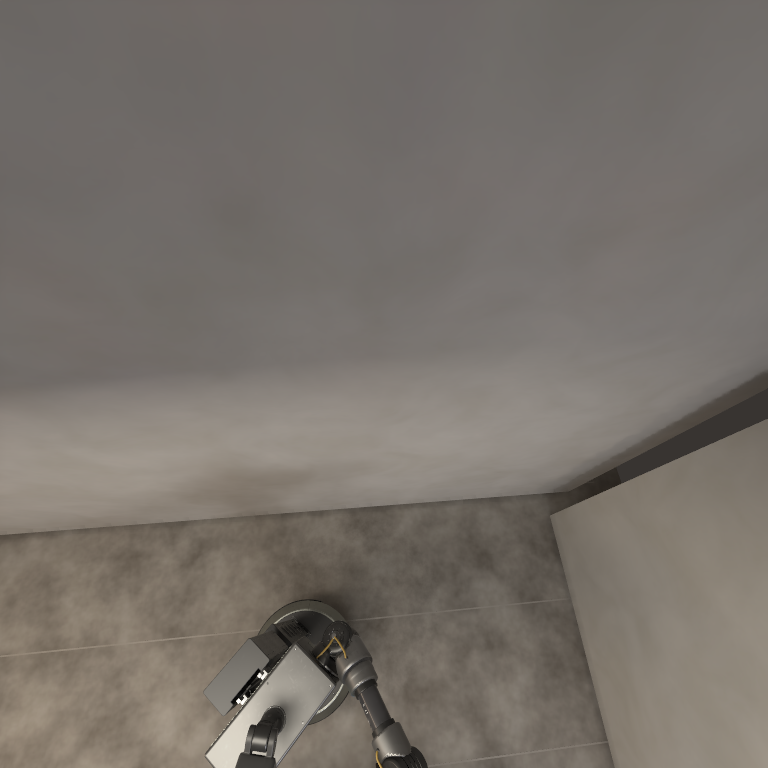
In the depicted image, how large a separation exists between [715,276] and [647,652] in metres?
1.880

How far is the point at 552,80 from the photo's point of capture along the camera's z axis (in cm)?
52.5

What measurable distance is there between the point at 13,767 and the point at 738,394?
3716 millimetres

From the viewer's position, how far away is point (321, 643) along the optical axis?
1347mm

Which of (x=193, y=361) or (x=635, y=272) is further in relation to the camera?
(x=193, y=361)

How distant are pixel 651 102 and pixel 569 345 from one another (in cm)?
63.6

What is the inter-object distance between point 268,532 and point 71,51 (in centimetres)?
261.9

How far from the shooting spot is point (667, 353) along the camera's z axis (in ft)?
3.968

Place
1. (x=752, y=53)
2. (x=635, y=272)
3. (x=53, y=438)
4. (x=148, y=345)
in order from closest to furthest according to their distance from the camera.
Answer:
(x=752, y=53) → (x=635, y=272) → (x=148, y=345) → (x=53, y=438)

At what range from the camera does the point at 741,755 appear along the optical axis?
4.912 feet

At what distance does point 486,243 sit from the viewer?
763mm

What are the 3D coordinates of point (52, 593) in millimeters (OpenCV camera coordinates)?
(-1937, 1224, 2465)

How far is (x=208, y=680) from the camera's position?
2.321m

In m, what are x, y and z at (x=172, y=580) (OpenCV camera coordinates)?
(-1.270, 1.180, 2.533)

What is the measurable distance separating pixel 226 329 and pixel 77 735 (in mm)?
2621

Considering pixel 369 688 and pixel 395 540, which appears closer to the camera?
pixel 369 688

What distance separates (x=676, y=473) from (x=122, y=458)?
2.189 m

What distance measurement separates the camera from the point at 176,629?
242.1cm

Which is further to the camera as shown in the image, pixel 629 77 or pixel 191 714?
pixel 191 714

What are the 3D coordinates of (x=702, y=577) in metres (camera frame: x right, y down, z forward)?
(1.228, 0.746, 1.627)

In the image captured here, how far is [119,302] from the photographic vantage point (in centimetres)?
81.8

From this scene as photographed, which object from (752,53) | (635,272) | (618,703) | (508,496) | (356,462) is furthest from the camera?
(508,496)

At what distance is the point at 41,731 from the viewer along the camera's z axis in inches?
85.85
